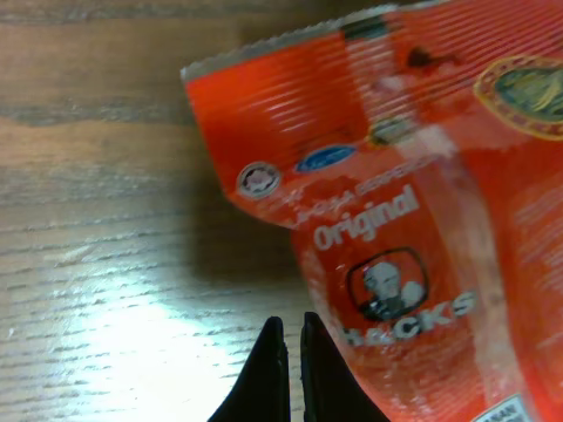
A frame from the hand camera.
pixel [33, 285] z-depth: 10.9 cm
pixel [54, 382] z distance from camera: 11.5 cm
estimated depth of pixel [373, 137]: 10.5 cm
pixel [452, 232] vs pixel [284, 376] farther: Pixel [452, 232]
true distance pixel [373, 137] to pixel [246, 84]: 3.8 cm
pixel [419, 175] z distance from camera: 10.0 cm
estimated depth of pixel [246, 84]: 10.6 cm
